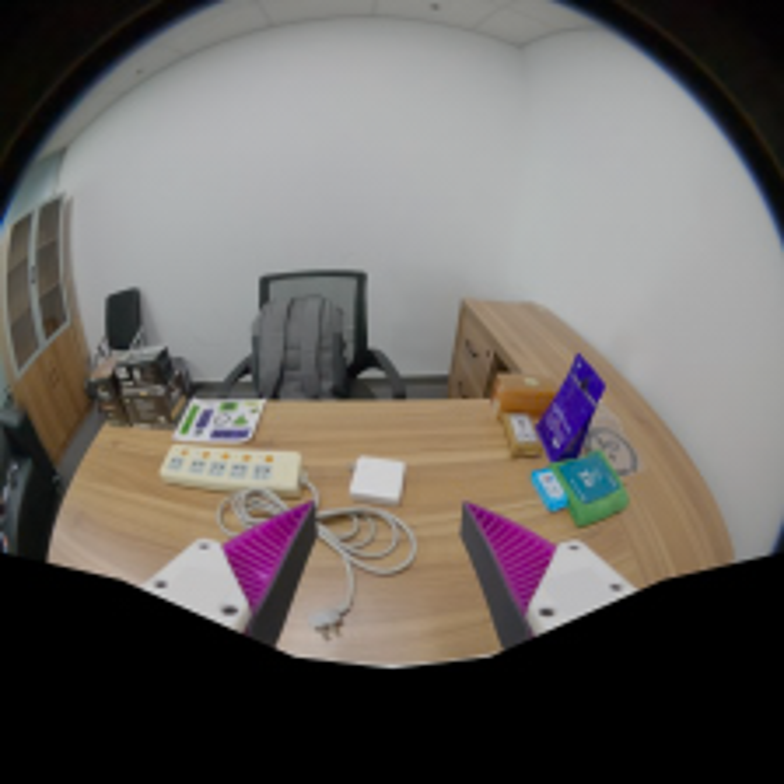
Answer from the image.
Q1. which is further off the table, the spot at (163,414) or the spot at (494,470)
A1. the spot at (163,414)

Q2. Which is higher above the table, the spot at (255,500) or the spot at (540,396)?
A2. the spot at (540,396)

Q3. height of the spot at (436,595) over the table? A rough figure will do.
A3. 0 centimetres

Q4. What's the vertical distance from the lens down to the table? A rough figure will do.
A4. 41 centimetres

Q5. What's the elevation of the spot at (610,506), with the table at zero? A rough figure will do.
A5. 2 centimetres

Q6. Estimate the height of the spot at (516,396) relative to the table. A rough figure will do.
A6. 6 centimetres

